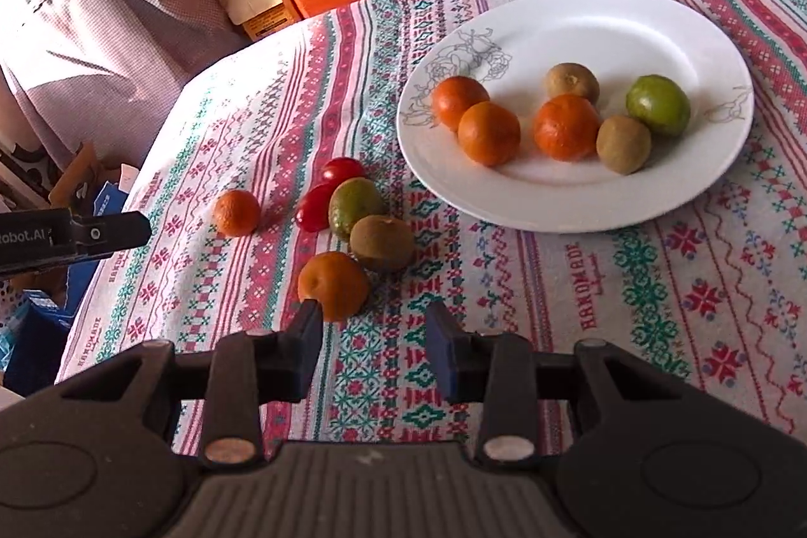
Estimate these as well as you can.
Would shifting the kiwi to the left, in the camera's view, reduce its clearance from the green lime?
no

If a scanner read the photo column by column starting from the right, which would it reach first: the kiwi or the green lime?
the green lime

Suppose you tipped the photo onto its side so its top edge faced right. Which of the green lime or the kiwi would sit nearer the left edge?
the kiwi

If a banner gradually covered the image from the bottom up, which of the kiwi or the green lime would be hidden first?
the kiwi

